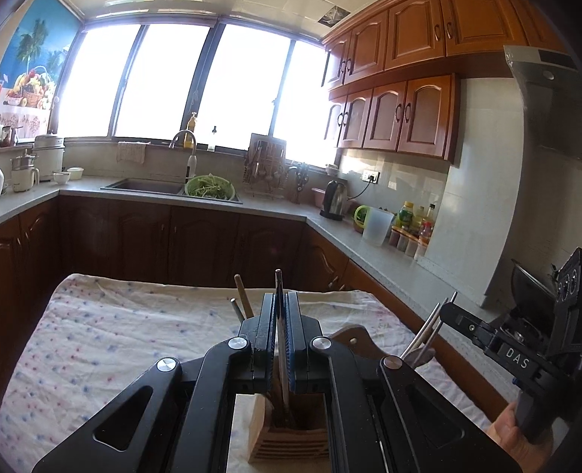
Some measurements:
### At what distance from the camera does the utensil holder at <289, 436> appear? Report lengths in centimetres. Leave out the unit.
13.7

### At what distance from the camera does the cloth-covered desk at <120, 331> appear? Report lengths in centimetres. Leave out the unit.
28.7

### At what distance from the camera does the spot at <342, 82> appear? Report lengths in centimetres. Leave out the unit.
128.3

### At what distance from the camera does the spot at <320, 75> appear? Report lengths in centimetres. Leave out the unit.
157.9

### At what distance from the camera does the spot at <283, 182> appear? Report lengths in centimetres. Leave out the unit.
156.7

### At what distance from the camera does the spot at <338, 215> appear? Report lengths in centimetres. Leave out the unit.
138.1

